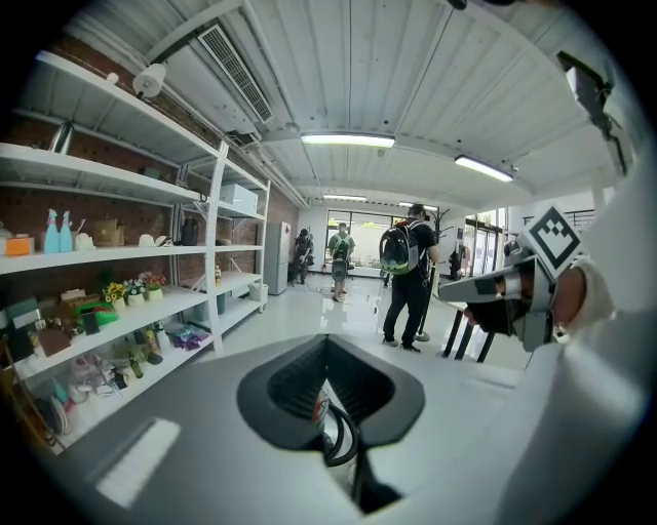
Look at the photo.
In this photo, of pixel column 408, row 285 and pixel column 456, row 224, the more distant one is pixel column 456, row 224.
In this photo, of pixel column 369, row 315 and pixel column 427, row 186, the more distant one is pixel column 427, row 186.
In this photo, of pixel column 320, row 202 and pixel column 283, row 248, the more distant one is pixel column 320, row 202.
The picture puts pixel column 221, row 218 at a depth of 6.1 feet.
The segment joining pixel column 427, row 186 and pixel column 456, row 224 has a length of 9.9 feet.
